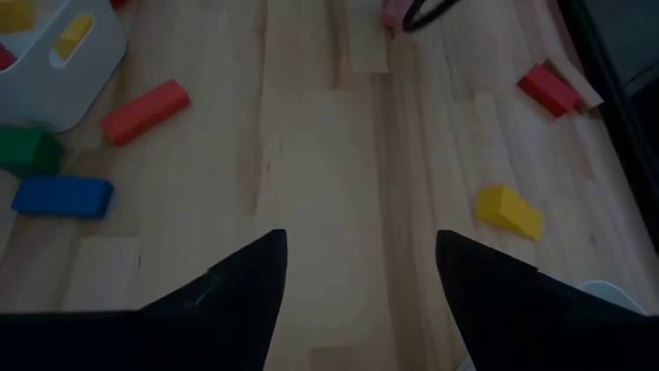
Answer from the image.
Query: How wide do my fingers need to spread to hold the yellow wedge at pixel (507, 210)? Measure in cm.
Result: approximately 3.4cm
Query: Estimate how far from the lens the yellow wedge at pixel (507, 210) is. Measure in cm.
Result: approximately 29.7cm
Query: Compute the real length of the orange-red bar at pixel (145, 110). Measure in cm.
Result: approximately 7.8cm
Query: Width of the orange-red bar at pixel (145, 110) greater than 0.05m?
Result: no
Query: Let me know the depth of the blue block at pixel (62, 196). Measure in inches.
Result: approximately 10.2in
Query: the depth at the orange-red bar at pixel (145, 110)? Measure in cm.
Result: approximately 29.7cm
